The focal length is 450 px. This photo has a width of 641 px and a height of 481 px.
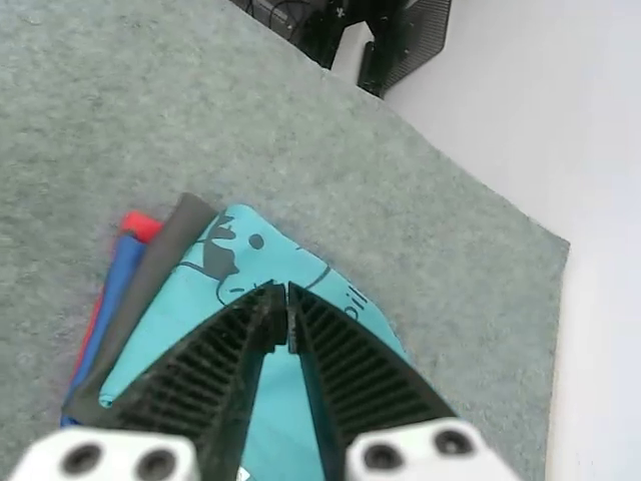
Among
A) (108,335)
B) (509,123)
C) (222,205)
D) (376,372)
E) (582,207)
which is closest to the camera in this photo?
(376,372)

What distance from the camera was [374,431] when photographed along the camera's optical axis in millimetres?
82

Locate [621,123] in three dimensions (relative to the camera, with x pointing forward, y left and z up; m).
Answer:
(0.614, -0.413, 0.152)

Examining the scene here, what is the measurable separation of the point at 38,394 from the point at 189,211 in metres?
0.14

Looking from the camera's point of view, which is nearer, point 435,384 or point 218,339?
point 218,339

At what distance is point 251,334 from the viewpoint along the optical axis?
110mm

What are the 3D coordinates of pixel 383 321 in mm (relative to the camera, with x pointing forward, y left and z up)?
(309, -46, -58)

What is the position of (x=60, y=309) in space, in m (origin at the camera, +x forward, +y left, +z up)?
(0.279, 0.155, -0.045)

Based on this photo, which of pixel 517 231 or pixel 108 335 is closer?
pixel 108 335

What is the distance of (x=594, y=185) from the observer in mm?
608

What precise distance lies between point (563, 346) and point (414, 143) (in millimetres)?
284

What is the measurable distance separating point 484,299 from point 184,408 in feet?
1.37

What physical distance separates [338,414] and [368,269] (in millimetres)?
311

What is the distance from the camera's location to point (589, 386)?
0.50m

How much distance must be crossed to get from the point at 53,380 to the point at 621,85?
75.2 centimetres

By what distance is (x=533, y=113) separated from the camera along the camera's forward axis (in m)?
0.75

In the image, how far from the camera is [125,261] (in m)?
0.28

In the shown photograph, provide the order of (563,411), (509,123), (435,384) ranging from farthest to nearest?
(509,123), (563,411), (435,384)

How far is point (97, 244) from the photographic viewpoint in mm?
297

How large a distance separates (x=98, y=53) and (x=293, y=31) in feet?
3.55

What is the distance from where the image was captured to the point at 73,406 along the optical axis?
9.20 inches

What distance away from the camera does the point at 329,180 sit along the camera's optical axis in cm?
39.6

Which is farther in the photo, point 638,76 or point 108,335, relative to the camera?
point 638,76
